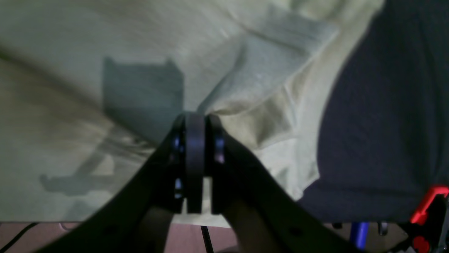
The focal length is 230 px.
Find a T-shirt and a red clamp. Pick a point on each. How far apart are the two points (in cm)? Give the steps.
T-shirt: pixel (39, 83), depth ~ 14.3 cm
Red clamp: pixel (430, 199), depth ~ 28.0 cm
Offset in the image plane ~ 40.2 cm
Depth offset = 28.0 - 14.3 = 13.7 cm
Distance = sqrt(offset in the image plane**2 + depth offset**2) = sqrt(40.2**2 + 13.7**2) = 42.5 cm
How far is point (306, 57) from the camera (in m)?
0.167
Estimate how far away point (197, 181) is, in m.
0.092
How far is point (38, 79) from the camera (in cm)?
14.3
